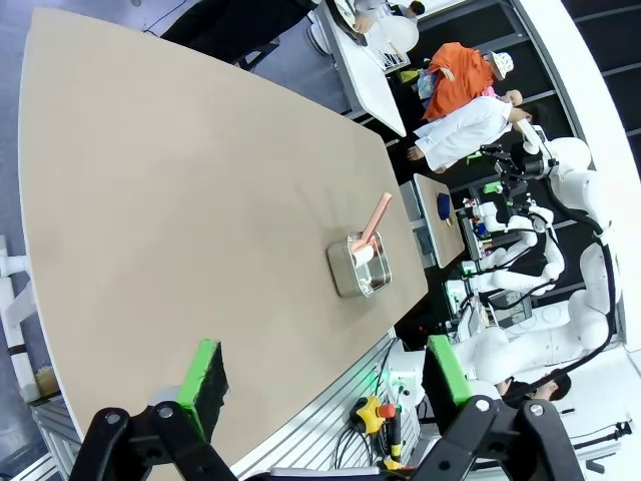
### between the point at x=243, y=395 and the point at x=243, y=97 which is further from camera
The point at x=243, y=97

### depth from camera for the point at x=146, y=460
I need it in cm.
9.2 centimetres

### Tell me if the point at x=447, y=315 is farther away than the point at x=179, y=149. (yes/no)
Yes

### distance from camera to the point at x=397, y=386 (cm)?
109.2 centimetres

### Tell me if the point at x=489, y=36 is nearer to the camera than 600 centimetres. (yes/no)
Yes

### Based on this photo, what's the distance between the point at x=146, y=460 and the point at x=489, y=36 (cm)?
486.9 centimetres

